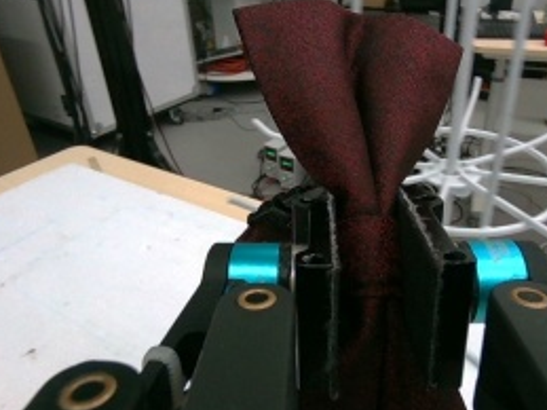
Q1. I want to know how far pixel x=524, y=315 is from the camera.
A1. 6.1 centimetres

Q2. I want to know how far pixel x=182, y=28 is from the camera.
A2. 244.0 centimetres

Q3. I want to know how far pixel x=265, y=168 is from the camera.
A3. 191.1 centimetres

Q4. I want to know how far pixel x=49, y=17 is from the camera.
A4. 130.2 centimetres

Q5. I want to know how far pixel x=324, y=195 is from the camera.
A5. 10.1 centimetres

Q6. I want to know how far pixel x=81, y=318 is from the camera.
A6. 43.7 centimetres

